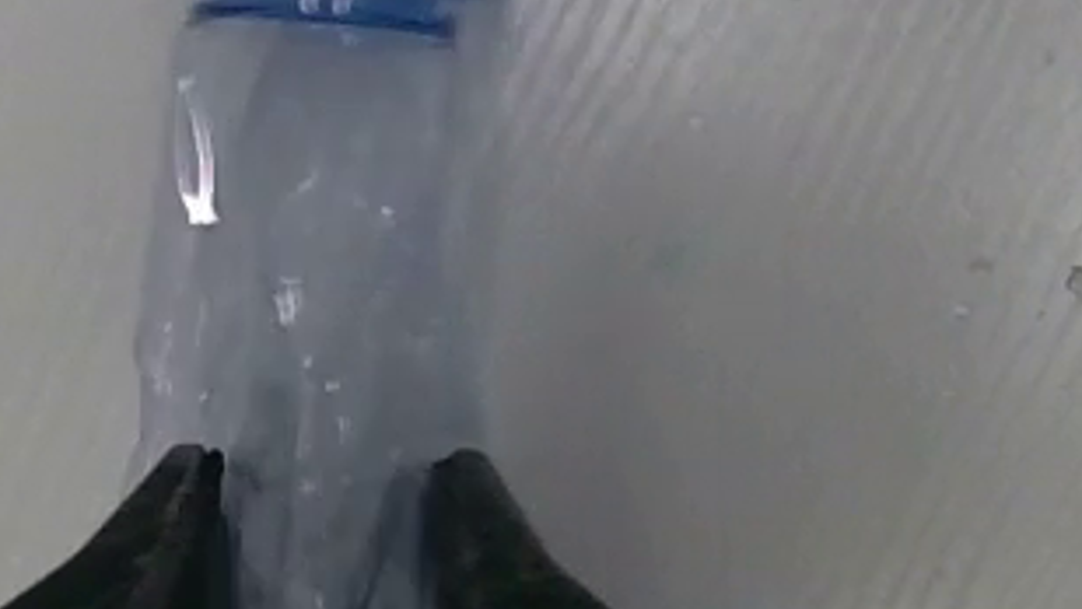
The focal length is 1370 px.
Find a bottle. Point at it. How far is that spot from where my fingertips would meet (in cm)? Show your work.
Where the fingertips would meet: at (337, 460), depth ≈ 14.9 cm
Bottle: at (306, 351), depth ≈ 14.5 cm
Ahead = object depth - fingertip depth = 14.5 - 14.9 = -0.4 cm
Right of the fingertips ≈ -0.3 cm
Down from the fingertips ≈ -1.2 cm
Straight-line distance = √(ahead² + right² + down²) = √((-0.4)² + (-0.3)² + (-1.2)²) = 1.3 cm
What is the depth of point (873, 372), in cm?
14.9
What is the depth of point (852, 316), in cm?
14.9
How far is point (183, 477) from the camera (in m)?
0.13
